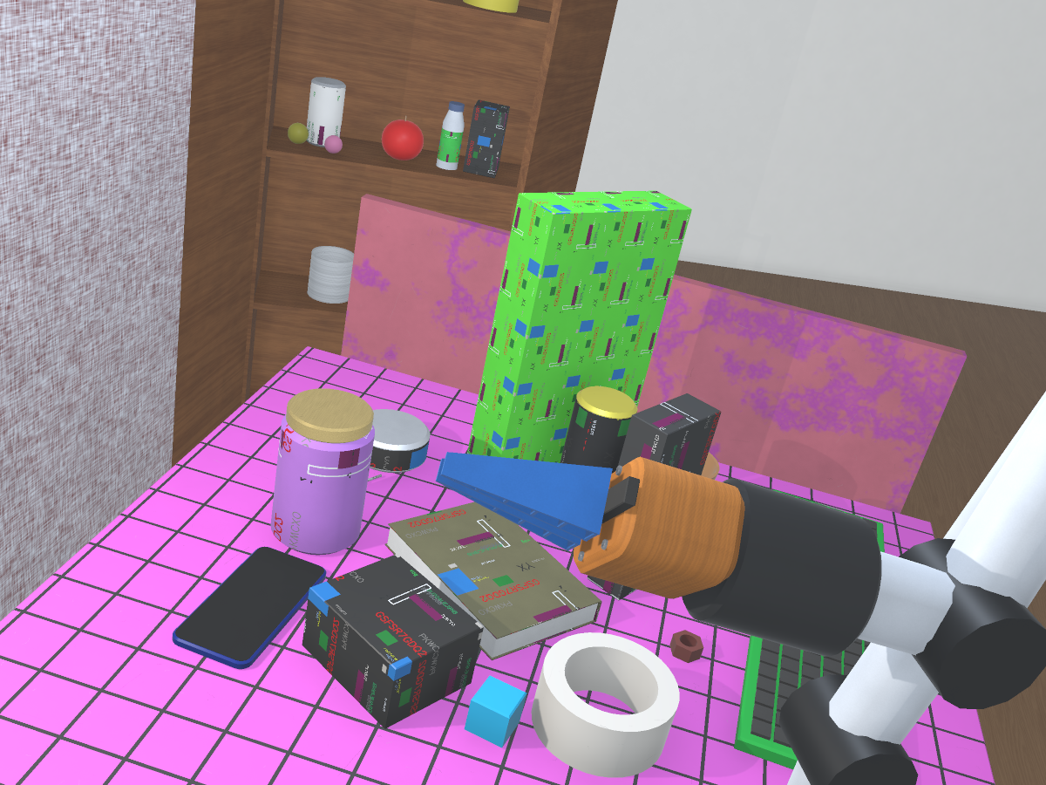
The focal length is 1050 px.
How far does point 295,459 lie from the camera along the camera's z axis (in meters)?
0.93

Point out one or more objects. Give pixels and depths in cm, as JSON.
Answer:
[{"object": "nut", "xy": [686, 646], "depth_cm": 93.9}]

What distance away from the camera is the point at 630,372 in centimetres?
118.0

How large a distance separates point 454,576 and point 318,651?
0.15 meters

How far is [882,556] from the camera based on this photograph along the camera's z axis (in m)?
0.54

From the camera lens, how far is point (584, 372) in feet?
3.72

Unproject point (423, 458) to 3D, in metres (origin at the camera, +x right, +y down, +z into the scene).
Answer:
(-0.109, 0.072, 1.141)

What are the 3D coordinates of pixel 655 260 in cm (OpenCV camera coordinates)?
(14.1, -14.1, 111.5)

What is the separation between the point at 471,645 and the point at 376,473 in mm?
327

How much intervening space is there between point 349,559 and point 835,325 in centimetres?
73.0

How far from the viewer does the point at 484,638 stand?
89.9 cm

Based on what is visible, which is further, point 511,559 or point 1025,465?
point 511,559

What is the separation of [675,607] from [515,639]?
0.19 metres

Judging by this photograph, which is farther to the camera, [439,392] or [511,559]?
[439,392]

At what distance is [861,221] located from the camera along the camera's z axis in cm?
399.9

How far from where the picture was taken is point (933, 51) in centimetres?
372.4

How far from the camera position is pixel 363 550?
3.260ft
